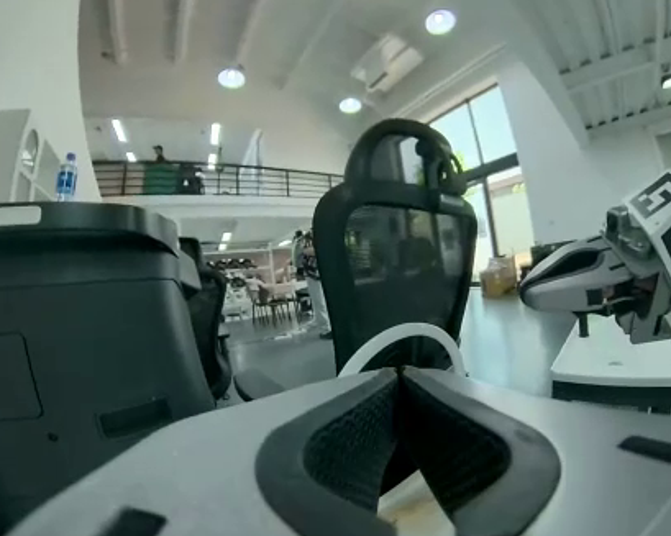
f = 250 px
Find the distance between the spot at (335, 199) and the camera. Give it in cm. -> 33.8 cm
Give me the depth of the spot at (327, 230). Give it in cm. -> 34.2 cm
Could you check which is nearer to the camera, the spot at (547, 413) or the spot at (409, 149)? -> the spot at (547, 413)
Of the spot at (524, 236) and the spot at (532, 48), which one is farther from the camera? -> the spot at (524, 236)
